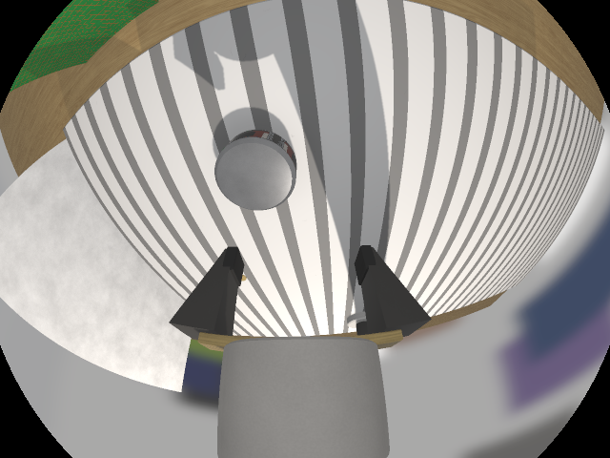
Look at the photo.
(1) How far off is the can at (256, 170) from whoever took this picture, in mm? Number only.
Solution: 185
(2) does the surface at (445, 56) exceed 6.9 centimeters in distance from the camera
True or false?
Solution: True.
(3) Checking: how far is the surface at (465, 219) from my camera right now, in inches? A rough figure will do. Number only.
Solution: 11
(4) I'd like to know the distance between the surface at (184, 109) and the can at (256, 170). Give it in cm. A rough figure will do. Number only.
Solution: 11
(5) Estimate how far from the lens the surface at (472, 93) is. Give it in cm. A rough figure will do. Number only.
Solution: 14
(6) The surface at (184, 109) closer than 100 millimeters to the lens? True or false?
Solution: False.
